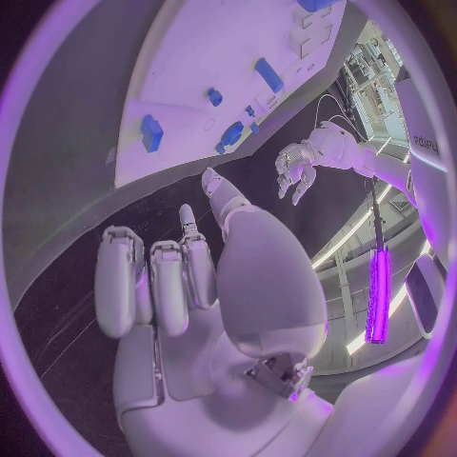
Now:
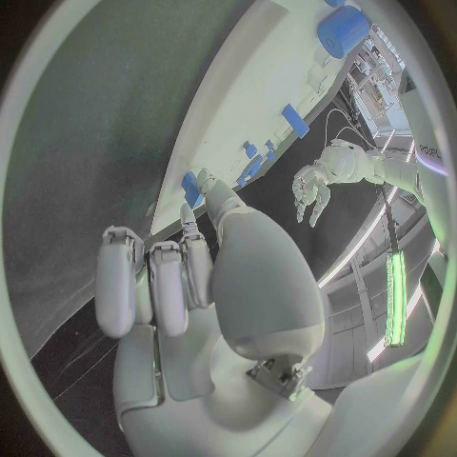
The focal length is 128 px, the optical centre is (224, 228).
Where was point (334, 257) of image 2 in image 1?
[318, 246]
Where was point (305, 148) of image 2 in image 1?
[295, 132]
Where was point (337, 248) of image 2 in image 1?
[321, 238]
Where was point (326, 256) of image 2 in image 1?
[309, 244]
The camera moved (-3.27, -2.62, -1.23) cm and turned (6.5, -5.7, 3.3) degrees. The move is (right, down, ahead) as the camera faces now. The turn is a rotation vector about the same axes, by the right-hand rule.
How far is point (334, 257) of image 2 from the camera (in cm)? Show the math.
Same point in image 1: (318, 246)
Lens distortion: too large to triangulate
Estimated depth ≈ 105.5 cm
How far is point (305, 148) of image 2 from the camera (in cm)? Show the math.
Same point in image 1: (295, 132)
Lens distortion: too large to triangulate
Estimated depth ≈ 67.4 cm
